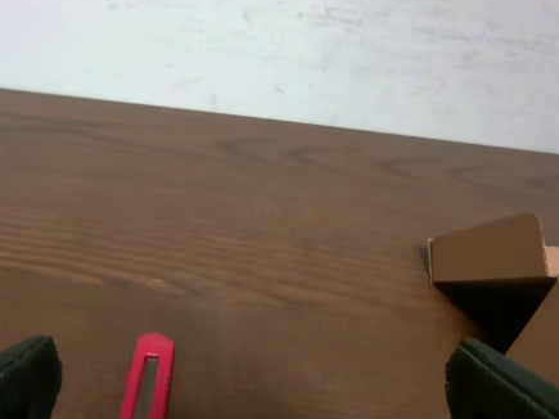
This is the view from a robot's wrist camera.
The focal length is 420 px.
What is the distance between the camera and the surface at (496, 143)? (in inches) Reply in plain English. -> About 23.9 inches from the camera.
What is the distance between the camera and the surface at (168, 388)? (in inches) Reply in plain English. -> About 9.6 inches from the camera.
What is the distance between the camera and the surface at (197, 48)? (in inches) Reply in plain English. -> About 20.9 inches from the camera.
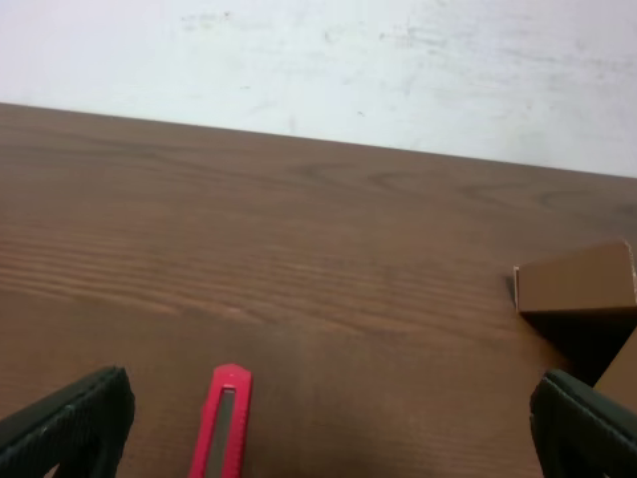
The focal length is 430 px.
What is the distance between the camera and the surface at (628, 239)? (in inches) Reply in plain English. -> About 18.0 inches from the camera.
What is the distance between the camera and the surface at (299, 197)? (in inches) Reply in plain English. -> About 18.3 inches from the camera.
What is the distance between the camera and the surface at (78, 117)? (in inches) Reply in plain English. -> About 23.1 inches from the camera.
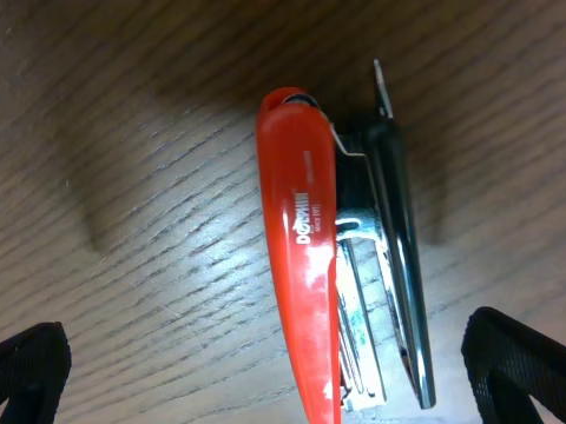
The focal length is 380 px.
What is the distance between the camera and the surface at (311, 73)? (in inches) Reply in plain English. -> About 3.6 inches from the camera.
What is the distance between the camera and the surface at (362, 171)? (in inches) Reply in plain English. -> About 3.4 inches from the camera.
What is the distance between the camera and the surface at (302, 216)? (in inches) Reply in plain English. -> About 3.3 inches from the camera.
